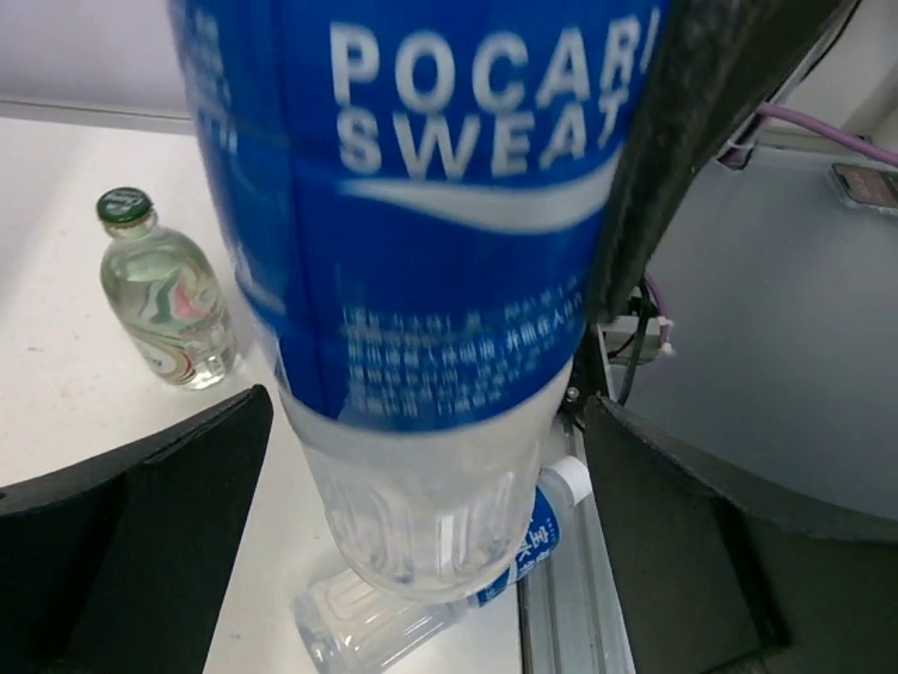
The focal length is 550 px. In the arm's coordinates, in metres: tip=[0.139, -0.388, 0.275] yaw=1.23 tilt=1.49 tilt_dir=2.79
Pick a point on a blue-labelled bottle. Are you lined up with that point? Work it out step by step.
Blue-labelled bottle: pixel (410, 155)
Going straight down, the gripper lands at: (397, 591)
Error right in the image ≈ -0.008 m (measured in the arm's xy plane; from this camera angle, the point appears right of the landing spot)
Error up in the image ≈ -0.026 m (measured in the arm's xy plane; from this camera angle, the point appears above the landing spot)
Image right, in the arm's axes = (cos(yaw), sin(yaw)) = (cos(1.23), sin(1.23)) = (0.334, 0.942)
Image up, in the arm's axes = (-sin(yaw), cos(yaw)) = (-0.942, 0.334)
Move = error right · image right + error up · image up = -0.008 · (0.334, 0.942) + (-0.026) · (-0.942, 0.334) = (0.022, -0.016) m
Goal = tip + move = (0.139, -0.388) + (0.022, -0.016) = (0.161, -0.404) m
Distance to move = √(0.022² + (-0.016)²) = 0.027 m
Lined up (within 0.02 m)? 0.027 ≥ 0.02, so no
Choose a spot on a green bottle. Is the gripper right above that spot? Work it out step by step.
Green bottle: pixel (157, 277)
Going straight down, the gripper lands at: (397, 591)
Error right in the image ≈ -0.155 m
Error up in the image ≈ 0.143 m
Image right, in the arm's axes = (cos(yaw), sin(yaw)) = (cos(1.23), sin(1.23)) = (0.334, 0.942)
Image up, in the arm's axes = (-sin(yaw), cos(yaw)) = (-0.942, 0.334)
Move = error right · image right + error up · image up = -0.155 · (0.334, 0.942) + 0.143 · (-0.942, 0.334) = (-0.186, -0.098) m
Goal = tip + move = (0.139, -0.388) + (-0.186, -0.098) = (-0.047, -0.486) m
Distance to move = √((-0.186)² + (-0.098)²) = 0.210 m
Lined up (within 0.02 m)? 0.210 ≥ 0.02, so no
